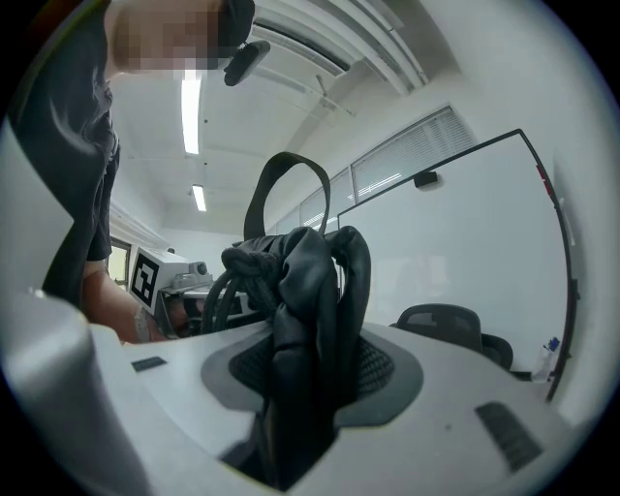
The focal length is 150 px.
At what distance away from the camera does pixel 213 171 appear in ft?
8.97

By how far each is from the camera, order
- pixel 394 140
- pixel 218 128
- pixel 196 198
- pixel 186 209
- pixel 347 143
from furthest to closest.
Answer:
pixel 186 209
pixel 196 198
pixel 218 128
pixel 347 143
pixel 394 140

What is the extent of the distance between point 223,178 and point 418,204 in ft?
12.66

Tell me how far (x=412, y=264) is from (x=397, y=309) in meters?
0.25

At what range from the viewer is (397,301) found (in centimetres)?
67.7

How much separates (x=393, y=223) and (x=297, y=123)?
2.21 metres

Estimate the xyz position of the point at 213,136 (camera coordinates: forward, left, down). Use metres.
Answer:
(1.855, 1.664, -1.888)

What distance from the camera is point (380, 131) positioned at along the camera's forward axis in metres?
1.11

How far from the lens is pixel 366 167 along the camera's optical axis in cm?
130.1

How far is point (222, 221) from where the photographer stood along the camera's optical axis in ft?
14.76

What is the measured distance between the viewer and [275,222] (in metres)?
3.26

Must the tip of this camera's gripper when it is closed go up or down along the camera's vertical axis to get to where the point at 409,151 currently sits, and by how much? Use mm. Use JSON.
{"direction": "up", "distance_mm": 822}

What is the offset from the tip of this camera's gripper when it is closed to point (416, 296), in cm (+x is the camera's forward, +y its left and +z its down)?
(48.6, -50.6, 18.6)

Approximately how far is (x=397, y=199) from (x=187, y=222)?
5.34 meters

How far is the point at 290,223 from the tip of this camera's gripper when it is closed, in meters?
2.62

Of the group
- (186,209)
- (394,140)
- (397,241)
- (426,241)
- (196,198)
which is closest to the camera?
(426,241)

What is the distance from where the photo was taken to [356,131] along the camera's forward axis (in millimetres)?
1370

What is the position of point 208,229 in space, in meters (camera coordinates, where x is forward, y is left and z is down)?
(4.198, 3.357, -0.586)

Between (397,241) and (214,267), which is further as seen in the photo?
(214,267)

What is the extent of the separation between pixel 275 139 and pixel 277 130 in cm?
19.2

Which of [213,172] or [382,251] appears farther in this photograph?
[213,172]

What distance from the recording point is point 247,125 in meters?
1.81

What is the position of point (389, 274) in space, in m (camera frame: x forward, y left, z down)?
(0.735, -0.428, 0.151)

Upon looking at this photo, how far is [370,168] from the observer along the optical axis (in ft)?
4.15

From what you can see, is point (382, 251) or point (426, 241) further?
point (382, 251)

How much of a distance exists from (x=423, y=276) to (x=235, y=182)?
13.131 ft

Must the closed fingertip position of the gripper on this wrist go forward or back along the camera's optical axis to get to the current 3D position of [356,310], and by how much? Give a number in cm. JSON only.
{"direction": "back", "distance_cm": 2.7}
